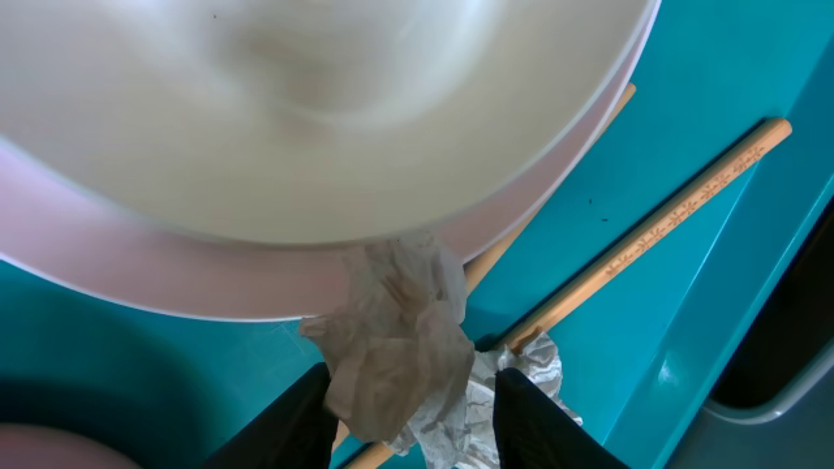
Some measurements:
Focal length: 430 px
Sweeping the crumpled white paper tissue at x=391, y=352 farther from the thin light wooden chopsticks at x=678, y=209: fingers go on which side of the crumpled white paper tissue at x=391, y=352, left or right, in the camera view?
Answer: right
If the arm reached for the image centre instead of the thin light wooden chopsticks at x=678, y=209, which way would it be off from the thin light wooden chopsticks at x=678, y=209, left or right?
Answer: left
A hand reaching in from which edge of the photo is less likely to knock the teal flat plastic tray at x=743, y=65, right or left?
Answer: left
Rotate the picture 90 degrees clockwise: which edge, bottom or top, is the teal flat plastic tray at x=743, y=65 now closer to?
Answer: bottom
Which of the thin light wooden chopsticks at x=678, y=209 or the crumpled white paper tissue at x=391, y=352 would a ball rolled straight from the camera at constant speed hit first, if aimed at each in turn?
Answer: the crumpled white paper tissue
